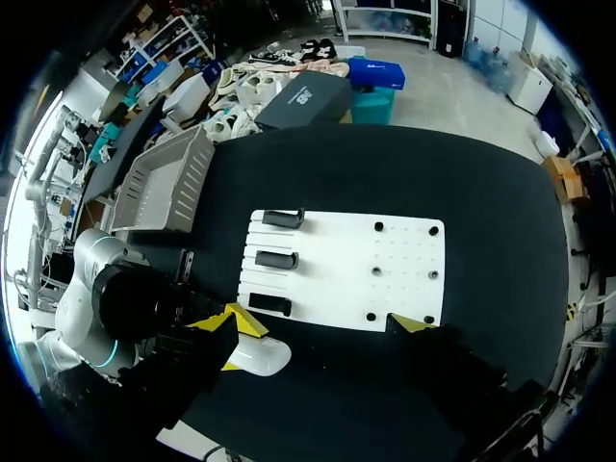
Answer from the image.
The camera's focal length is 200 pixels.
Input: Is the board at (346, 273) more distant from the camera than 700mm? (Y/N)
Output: N
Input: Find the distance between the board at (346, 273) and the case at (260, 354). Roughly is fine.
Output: distance from the board at (346, 273) to the case at (260, 354) is roughly 169mm
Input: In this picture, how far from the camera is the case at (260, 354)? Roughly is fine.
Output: The case at (260, 354) sits 124mm from the camera.
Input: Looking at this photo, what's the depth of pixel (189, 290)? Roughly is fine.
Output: The range from the camera to pixel (189, 290) is 161mm.
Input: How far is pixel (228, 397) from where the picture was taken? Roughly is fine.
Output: The depth of pixel (228, 397) is 264mm.
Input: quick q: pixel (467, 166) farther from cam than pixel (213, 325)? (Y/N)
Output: Y
